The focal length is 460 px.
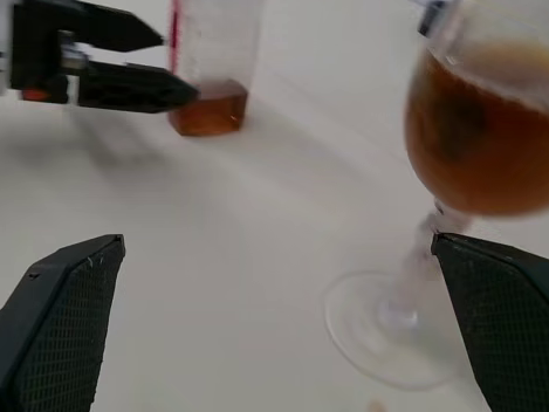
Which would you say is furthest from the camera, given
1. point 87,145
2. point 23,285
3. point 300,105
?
point 300,105

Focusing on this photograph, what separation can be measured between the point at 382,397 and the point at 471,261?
0.136 metres

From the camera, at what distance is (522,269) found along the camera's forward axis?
7.9 cm

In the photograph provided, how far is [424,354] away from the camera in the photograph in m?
0.228

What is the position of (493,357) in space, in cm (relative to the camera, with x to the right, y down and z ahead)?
(3.9, 2.7, 8.6)

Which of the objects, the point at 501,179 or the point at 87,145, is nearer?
the point at 501,179

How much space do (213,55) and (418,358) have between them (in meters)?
0.216

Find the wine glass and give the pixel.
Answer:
(496, 135)

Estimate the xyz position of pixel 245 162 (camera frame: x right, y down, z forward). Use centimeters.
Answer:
(-2.1, -3.0, 32.0)

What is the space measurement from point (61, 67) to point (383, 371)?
229 millimetres

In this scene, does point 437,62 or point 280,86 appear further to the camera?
point 280,86

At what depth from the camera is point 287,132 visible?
36.1cm

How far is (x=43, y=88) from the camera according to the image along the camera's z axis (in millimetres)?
256

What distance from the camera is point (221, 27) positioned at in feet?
0.956

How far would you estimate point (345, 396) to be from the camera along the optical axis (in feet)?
0.667

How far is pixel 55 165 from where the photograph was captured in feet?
0.906

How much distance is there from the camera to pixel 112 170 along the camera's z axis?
0.286 metres

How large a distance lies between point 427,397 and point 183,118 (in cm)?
22.4
